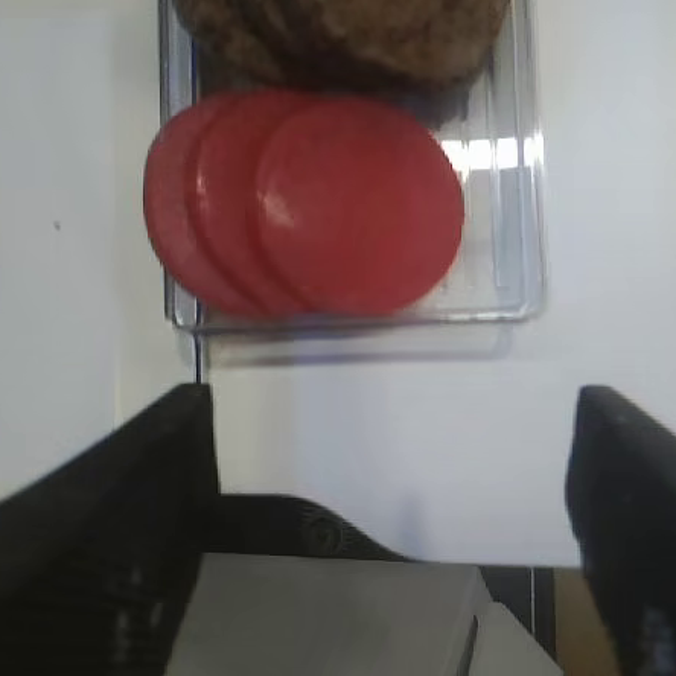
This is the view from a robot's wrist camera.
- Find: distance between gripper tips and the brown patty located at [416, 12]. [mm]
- 188 mm.
